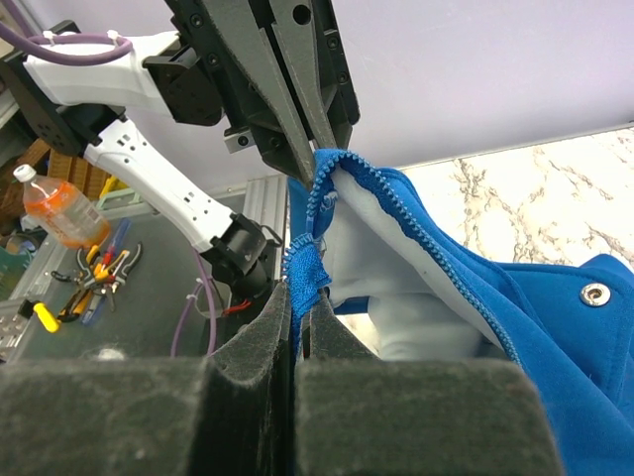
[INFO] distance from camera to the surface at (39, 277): 81.9 centimetres.
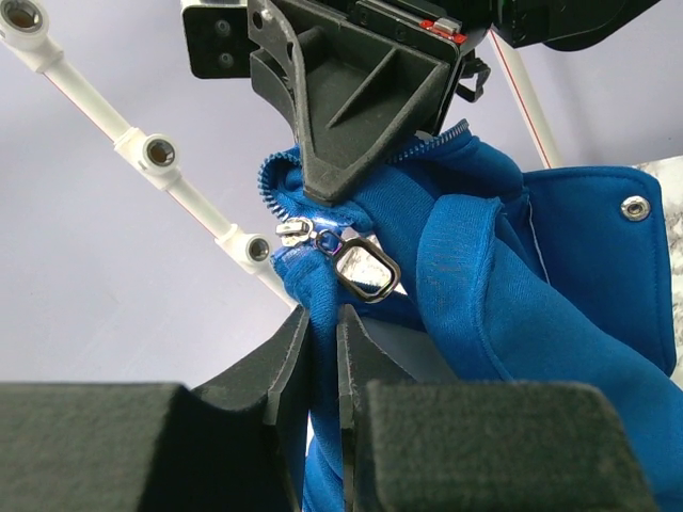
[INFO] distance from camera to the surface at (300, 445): 10.5 centimetres.
